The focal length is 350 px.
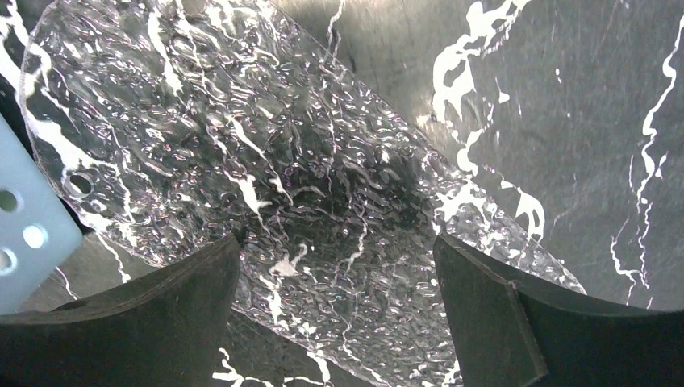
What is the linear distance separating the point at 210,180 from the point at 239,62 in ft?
0.158

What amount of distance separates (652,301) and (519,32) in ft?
0.562

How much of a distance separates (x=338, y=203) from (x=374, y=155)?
26mm

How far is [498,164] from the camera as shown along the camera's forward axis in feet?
0.490

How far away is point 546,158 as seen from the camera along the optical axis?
15.0 centimetres

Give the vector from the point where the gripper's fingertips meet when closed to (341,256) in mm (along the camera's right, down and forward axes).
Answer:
(7, 10, 14)

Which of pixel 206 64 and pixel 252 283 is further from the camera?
pixel 252 283

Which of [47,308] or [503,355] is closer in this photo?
[503,355]

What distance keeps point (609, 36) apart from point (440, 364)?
176mm

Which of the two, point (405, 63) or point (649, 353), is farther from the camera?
point (405, 63)

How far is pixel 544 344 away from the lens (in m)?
0.071

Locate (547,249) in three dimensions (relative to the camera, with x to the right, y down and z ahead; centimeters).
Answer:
(10.1, 2.6, 17.0)

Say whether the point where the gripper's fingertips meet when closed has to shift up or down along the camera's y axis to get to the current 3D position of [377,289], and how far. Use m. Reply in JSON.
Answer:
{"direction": "down", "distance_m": 0.028}

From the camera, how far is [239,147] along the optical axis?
0.138m

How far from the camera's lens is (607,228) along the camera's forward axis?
0.551ft

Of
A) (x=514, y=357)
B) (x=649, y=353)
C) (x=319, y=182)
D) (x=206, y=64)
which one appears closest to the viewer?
(x=649, y=353)

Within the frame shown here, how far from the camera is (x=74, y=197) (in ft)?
0.462

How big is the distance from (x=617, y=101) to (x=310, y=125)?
12.6 cm

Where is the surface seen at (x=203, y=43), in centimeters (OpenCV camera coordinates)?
(-4.9, -5.4, 12.1)

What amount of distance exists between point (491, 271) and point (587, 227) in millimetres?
104

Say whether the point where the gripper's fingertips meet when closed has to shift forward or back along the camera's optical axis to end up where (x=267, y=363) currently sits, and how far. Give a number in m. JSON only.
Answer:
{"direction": "forward", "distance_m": 0.039}

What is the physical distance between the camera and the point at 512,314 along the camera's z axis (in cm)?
8.3

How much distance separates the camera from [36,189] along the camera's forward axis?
0.420 feet

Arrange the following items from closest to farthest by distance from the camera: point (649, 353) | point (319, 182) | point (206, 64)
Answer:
point (649, 353) < point (206, 64) < point (319, 182)

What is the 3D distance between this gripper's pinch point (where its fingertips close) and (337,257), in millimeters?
18

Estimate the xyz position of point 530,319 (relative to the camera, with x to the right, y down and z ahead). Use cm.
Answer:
(4.1, 2.7, 7.5)

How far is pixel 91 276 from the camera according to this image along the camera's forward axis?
15.7 centimetres
